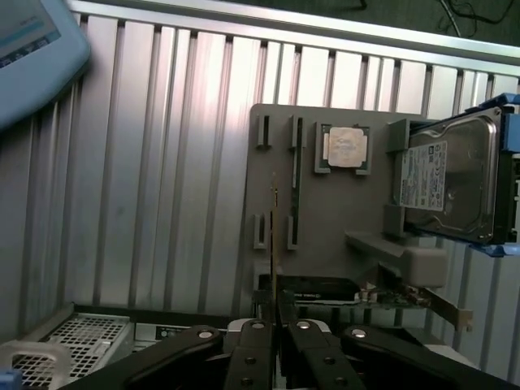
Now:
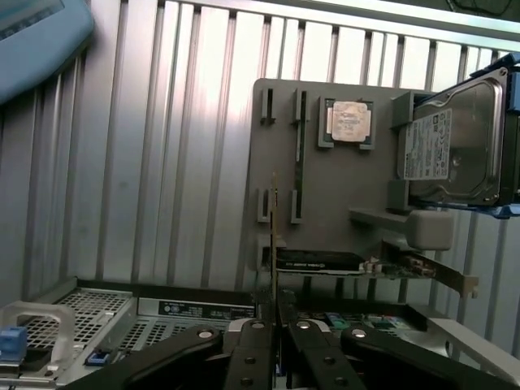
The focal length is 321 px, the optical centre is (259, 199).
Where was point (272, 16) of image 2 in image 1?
[269, 41]
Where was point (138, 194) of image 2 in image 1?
[135, 220]
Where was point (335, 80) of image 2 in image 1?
[332, 104]
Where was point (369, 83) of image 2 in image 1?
[365, 106]
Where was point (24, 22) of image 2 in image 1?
[21, 51]
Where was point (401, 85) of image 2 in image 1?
[398, 108]
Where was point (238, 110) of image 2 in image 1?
[235, 135]
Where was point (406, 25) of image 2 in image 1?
[403, 49]
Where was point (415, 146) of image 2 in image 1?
[411, 174]
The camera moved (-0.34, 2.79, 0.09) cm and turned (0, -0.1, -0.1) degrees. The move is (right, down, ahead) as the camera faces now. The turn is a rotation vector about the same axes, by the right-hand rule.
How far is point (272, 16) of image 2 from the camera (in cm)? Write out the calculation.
Match in image 1: (269, 41)
Lens distortion: small
Corrected for the turn = (269, 41) rotated by (0, 0.1, 0.1) degrees = (270, 41)
Parallax in y = 41 - 16 = 25 px
Pixels from centre = 41 - 199 = -158 px
Depth = (focal length * move down - pixels from centre * move ahead) / parallax = (321 * 2.79 - (-158) * 0.09) / 25 = (895.59 - (-14.22)) / 25 = 909.81 / 25 = 36.4 cm
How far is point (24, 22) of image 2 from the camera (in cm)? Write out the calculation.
Match in image 1: (21, 51)
Lens distortion: small
Corrected for the turn = (21, 51) rotated by (0, 0.1, 0.1) degrees = (22, 51)
Parallax in y = 51 - 22 = 29 px
Pixels from centre = 51 - 199 = -148 px
Depth = (focal length * move down - pixels from centre * move ahead) / parallax = (321 * 2.79 - (-148) * 0.09) / 29 = (895.59 - (-13.32)) / 29 = 908.91 / 29 = 31.3 cm
